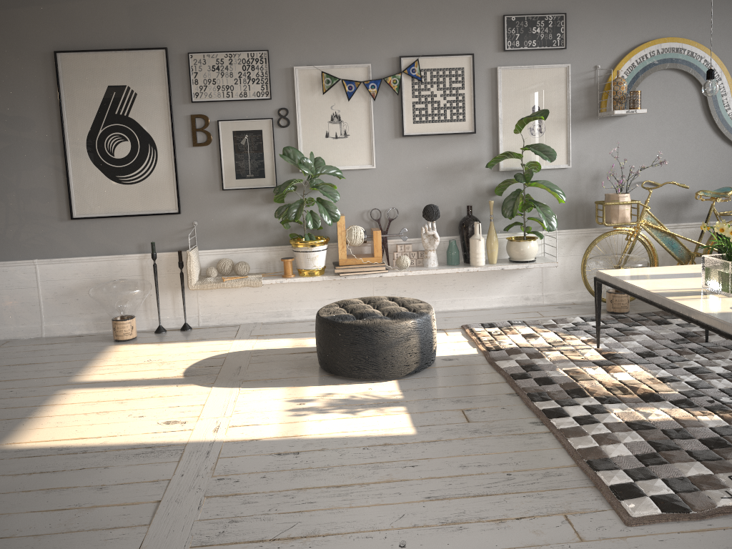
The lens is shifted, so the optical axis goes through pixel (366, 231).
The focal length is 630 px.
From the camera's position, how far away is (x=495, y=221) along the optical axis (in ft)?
16.5

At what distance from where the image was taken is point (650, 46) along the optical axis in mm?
4940

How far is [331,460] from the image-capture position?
2652 mm

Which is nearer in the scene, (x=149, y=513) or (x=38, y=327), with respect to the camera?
(x=149, y=513)

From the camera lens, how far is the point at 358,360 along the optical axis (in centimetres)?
351

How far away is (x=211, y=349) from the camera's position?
14.1 ft

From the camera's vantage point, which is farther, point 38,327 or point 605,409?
point 38,327

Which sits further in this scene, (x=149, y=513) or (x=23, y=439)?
(x=23, y=439)

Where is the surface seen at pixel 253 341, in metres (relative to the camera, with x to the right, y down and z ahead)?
(-0.79, 0.77, 4.45)

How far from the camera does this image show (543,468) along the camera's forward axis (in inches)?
98.3

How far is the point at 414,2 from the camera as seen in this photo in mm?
4795

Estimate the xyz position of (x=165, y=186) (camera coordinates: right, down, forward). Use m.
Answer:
(-1.52, -0.34, 4.78)

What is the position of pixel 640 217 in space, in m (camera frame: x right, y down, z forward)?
(2.13, -0.11, 4.92)

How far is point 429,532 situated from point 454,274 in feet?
10.0

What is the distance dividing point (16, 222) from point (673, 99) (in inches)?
204

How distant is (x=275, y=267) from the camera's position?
4.94m

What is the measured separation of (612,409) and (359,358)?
4.32 feet

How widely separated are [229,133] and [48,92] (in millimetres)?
1350

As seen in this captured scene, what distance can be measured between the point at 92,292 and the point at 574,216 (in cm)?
370

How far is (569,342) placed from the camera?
402cm

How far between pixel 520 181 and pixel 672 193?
1.45 metres

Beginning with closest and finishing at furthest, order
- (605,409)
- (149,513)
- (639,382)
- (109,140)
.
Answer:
(149,513), (605,409), (639,382), (109,140)

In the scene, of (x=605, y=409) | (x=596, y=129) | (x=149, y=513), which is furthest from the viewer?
(x=596, y=129)
